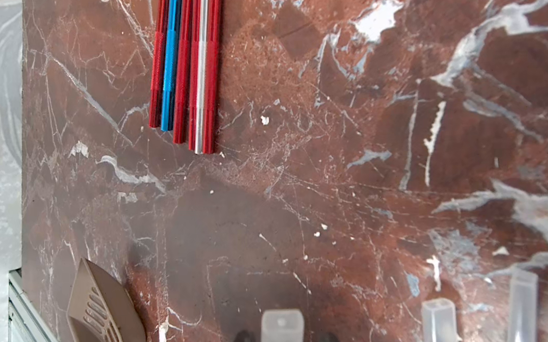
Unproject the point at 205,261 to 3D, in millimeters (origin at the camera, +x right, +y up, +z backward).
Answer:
(-46, -56, -245)

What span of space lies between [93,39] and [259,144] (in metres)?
0.24

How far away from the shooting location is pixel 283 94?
0.19 meters

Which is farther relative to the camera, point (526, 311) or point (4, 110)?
point (4, 110)

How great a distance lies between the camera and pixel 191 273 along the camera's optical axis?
0.840 feet

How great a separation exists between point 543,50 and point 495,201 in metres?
0.05

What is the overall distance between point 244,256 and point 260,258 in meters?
0.01

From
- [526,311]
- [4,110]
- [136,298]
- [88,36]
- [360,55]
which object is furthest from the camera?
[4,110]

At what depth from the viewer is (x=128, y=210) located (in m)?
0.31

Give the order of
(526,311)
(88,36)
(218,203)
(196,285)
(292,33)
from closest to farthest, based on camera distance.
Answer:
(526,311), (292,33), (218,203), (196,285), (88,36)

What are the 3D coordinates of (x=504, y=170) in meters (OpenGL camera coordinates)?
(0.083, 0.001, -0.124)

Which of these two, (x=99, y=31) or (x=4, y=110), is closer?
(x=99, y=31)

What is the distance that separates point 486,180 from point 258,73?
0.13 metres

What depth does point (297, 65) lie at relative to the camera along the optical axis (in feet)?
0.59

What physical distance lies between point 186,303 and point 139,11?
0.22 meters

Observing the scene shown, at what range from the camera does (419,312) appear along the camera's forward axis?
150 millimetres

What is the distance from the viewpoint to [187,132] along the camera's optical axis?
24.8 cm

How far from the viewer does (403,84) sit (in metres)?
0.14

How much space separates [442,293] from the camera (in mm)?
143

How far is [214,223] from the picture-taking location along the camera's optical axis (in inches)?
9.27

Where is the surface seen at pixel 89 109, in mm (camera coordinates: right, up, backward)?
(-187, 59, -358)

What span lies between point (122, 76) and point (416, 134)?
261mm

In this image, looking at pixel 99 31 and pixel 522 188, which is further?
pixel 99 31
